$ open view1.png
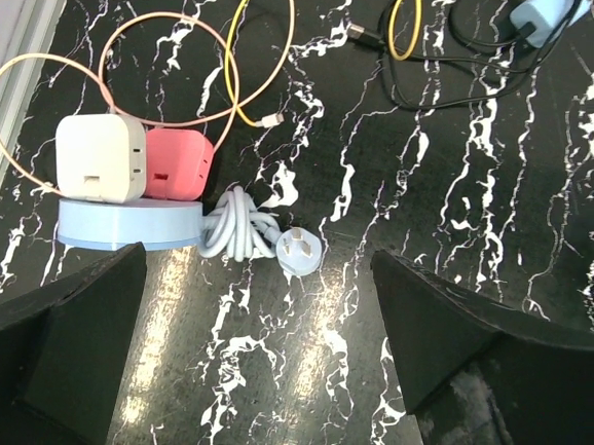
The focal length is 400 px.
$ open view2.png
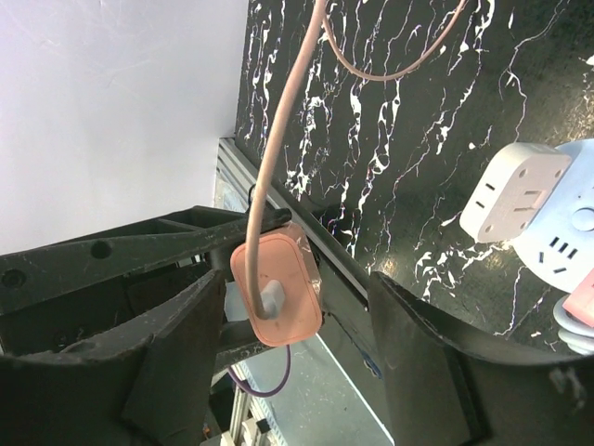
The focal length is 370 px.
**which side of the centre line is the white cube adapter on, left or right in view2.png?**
right

